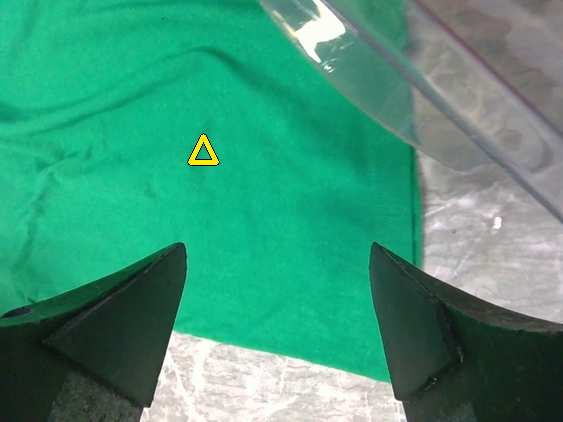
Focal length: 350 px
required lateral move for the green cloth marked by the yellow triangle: left
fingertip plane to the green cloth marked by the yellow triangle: 10 cm
